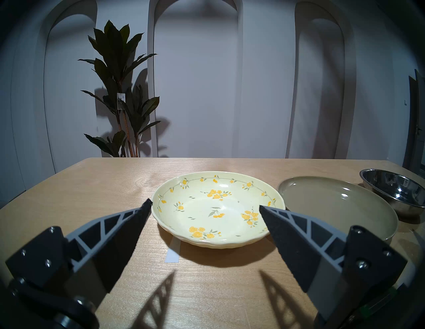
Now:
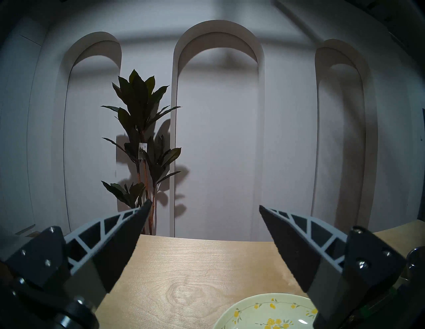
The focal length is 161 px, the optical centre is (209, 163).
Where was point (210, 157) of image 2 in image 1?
[190, 108]
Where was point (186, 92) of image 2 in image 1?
[163, 40]
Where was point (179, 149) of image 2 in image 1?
[158, 98]
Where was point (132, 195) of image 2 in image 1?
[115, 144]
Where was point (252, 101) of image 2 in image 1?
[231, 49]
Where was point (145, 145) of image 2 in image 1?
[123, 95]
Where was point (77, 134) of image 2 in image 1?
[57, 94]
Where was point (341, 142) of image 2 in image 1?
[318, 94]
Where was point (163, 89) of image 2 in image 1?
[138, 36]
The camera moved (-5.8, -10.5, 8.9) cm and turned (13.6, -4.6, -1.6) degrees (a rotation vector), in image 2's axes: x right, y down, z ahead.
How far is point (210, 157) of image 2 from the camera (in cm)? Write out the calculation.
In image 1: (190, 108)
Lens distortion: small
Without the rotation = (190, 108) rotated by (-13.6, 4.6, 1.6) degrees = (205, 148)
Disparity in y = 148 - 157 = -9 px, too small to triangulate
Estimated depth ≈ 155.6 cm
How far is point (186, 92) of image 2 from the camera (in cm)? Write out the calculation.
In image 1: (163, 40)
Lens distortion: too large to triangulate
Estimated depth ≈ 151.5 cm
